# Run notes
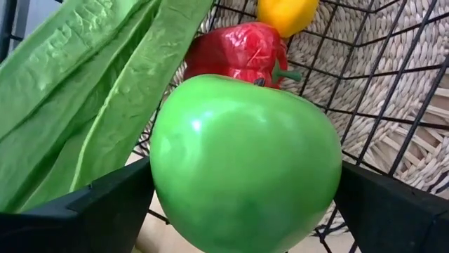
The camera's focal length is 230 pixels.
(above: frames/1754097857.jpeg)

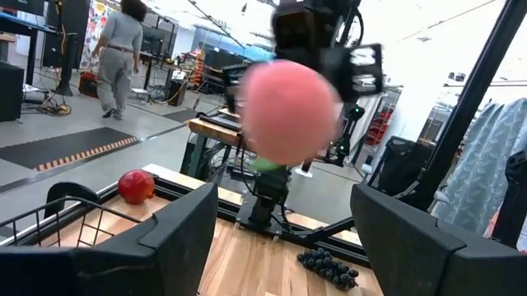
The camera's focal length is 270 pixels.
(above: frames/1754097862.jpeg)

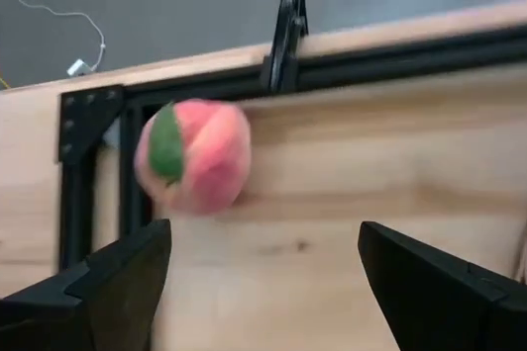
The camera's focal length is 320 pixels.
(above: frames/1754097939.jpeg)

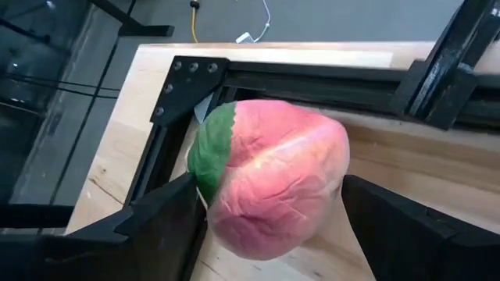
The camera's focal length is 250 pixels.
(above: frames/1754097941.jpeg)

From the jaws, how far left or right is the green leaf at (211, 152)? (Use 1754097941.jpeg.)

26 mm left

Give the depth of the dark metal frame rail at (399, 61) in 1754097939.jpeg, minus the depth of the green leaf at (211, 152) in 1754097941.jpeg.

125 mm

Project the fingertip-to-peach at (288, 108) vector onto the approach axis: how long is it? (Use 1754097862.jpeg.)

78 mm

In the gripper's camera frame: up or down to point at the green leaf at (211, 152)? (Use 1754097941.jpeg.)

up

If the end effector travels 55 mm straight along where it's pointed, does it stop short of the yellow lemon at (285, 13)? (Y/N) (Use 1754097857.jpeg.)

Y

